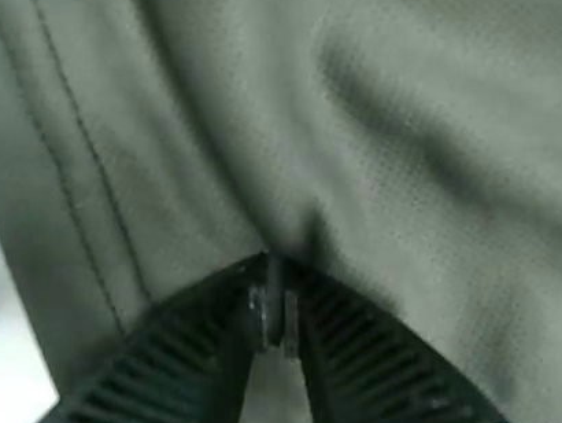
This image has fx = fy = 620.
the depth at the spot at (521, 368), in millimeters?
The depth is 133 millimeters.
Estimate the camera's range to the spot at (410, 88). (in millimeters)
About 116 millimeters.
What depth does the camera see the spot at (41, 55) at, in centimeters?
Around 11.8 centimeters.
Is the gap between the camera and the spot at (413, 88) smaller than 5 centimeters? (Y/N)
N
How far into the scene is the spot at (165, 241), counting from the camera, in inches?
It's about 5.1 inches away.
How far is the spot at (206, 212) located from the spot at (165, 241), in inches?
Estimated: 0.4 inches.
